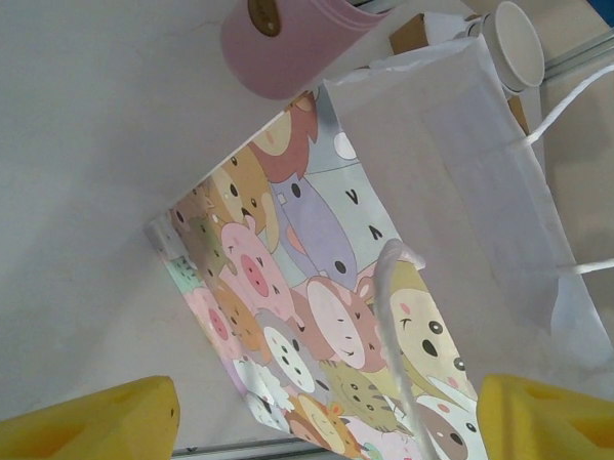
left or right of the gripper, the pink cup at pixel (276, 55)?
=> left
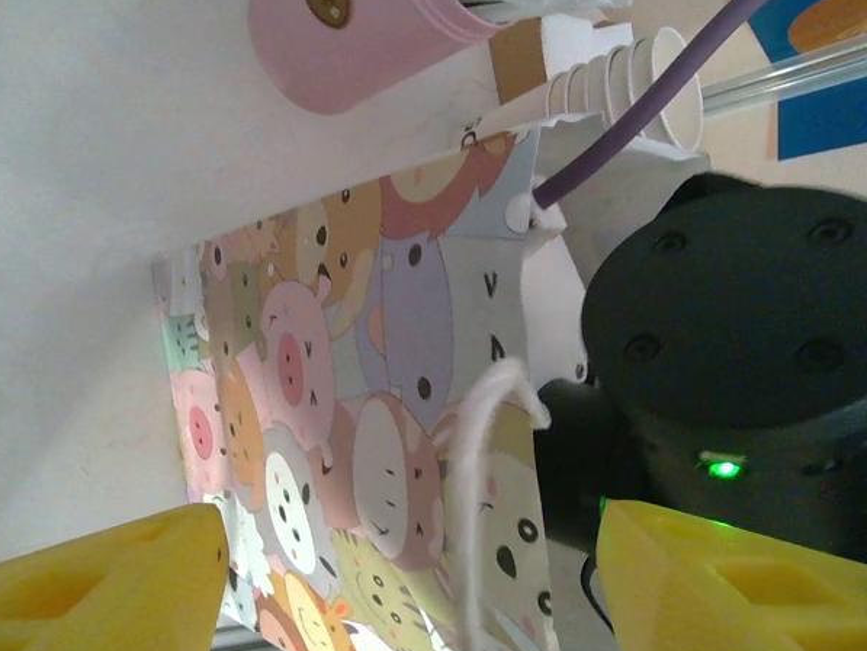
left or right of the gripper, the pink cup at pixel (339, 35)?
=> left
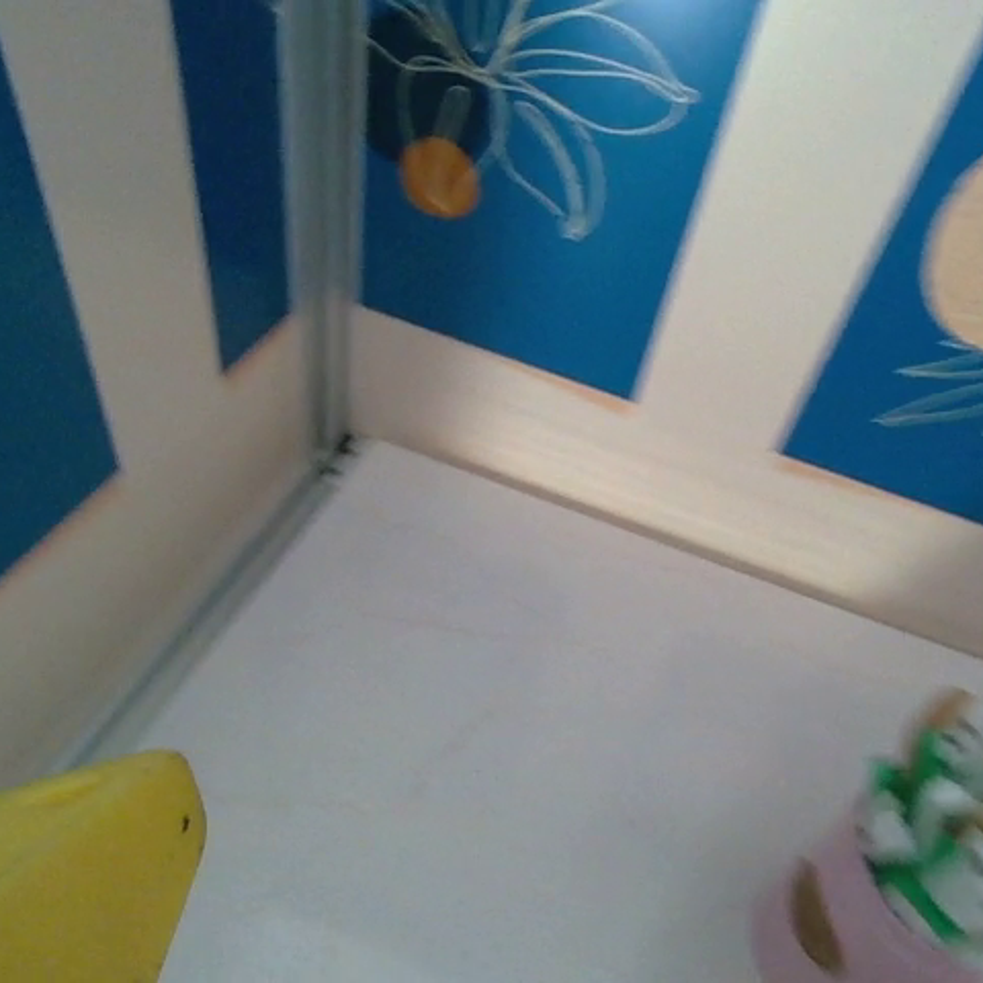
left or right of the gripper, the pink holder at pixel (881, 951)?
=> right
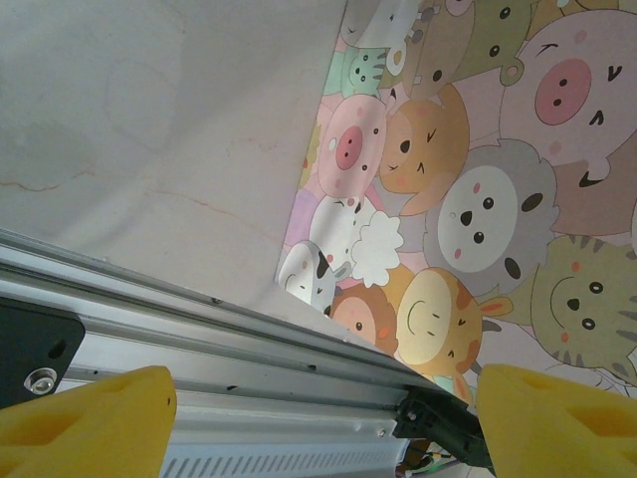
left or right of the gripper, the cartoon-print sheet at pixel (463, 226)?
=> right
